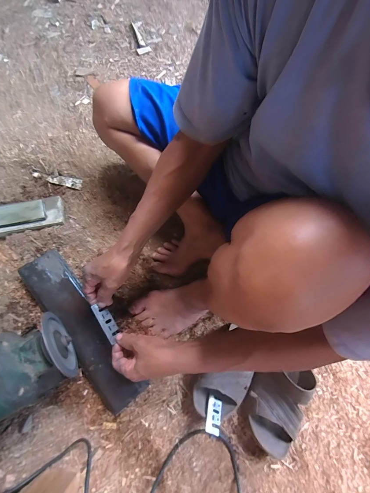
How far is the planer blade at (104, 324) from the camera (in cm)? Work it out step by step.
Endpoints: (93, 304), (115, 343)
True size ~ 8.7 cm
Size in pixels = sqrt((115 - 93)**2 + (343 - 304)**2) = 45 px
Focal length ~ 250 px
Distance from the camera = focal length * true size / size in pixels = 250 * 8.7 / 45 = 48.3 cm
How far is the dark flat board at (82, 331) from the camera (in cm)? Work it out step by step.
Endpoints: (34, 259), (130, 401)
True size ~ 38.7 cm
Size in pixels = sqrt((130 - 34)**2 + (401 - 259)**2) = 171 px
Distance from the camera = focal length * true size / size in pixels = 250 * 38.7 / 171 = 56.6 cm
